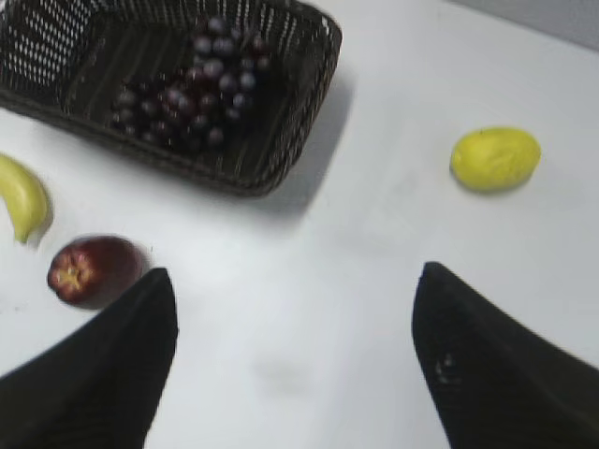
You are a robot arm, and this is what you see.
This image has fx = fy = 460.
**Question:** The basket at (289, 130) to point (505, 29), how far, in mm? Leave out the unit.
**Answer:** 289

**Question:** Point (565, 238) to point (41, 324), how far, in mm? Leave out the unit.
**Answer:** 541

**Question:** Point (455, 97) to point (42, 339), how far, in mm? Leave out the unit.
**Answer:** 502

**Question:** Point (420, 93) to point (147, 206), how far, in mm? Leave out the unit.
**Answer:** 320

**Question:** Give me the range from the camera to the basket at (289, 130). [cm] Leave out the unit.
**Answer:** 41.2

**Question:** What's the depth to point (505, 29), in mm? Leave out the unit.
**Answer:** 515

